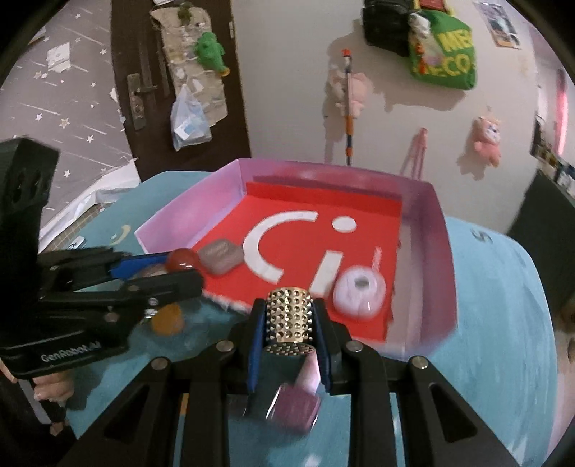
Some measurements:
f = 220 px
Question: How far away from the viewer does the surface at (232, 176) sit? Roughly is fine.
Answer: 0.35 metres from the camera.

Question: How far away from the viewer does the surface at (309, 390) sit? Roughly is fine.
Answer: 0.13 metres from the camera.

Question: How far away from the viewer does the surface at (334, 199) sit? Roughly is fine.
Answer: 0.32 metres from the camera.

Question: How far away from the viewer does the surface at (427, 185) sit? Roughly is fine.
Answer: 0.25 metres from the camera.

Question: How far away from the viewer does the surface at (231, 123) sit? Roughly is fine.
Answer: 1.14 metres from the camera.

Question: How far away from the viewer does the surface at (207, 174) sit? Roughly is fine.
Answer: 0.50 metres from the camera.

